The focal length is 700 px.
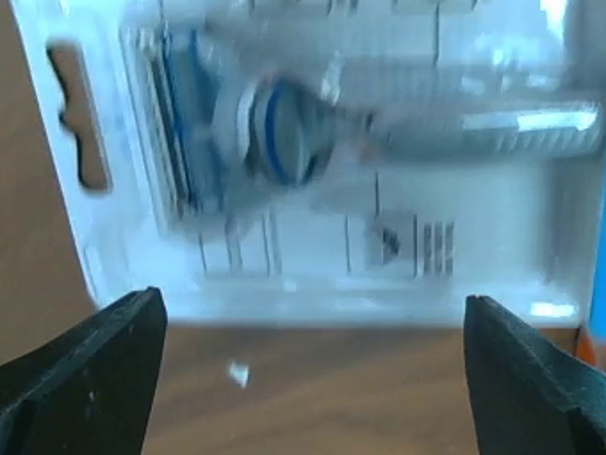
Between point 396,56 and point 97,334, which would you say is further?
point 396,56

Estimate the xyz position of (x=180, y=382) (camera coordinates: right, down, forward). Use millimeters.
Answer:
(-33, 42, 195)

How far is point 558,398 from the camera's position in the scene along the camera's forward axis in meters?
0.088

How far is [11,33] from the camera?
0.149 metres

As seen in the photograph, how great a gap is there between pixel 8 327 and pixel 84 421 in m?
0.098

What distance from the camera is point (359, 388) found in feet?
0.612

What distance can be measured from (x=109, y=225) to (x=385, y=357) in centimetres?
7.6

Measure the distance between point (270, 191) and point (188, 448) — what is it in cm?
9.3

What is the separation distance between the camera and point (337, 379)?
0.186 m

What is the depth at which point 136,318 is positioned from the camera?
0.130m

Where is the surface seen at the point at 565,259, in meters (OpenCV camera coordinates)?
(0.061, 0.007, 0.158)

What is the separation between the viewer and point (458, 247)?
16.0cm

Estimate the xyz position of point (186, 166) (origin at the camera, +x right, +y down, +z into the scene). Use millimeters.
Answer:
(-25, -13, 153)

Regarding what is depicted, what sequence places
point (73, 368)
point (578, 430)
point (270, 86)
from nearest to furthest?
point (578, 430)
point (73, 368)
point (270, 86)

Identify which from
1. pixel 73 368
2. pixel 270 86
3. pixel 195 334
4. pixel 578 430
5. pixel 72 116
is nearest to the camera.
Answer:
pixel 578 430

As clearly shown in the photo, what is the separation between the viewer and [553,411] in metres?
0.085

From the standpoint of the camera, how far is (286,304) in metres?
0.175

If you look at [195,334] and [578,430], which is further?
[195,334]

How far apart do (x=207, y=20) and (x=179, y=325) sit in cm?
8.1

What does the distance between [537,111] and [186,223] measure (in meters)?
0.084

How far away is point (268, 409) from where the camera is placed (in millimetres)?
195

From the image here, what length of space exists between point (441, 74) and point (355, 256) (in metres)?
0.049

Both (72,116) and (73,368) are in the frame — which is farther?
(72,116)
